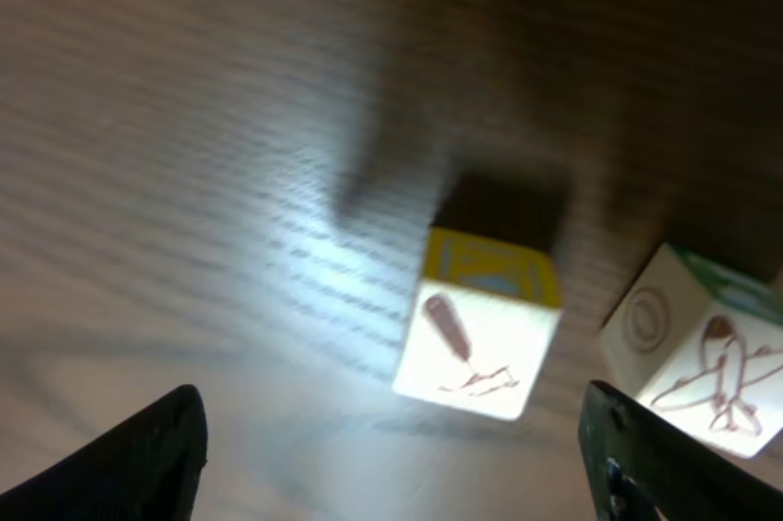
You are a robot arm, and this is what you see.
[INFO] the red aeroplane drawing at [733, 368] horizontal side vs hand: Right
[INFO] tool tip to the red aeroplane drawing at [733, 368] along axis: 7 mm
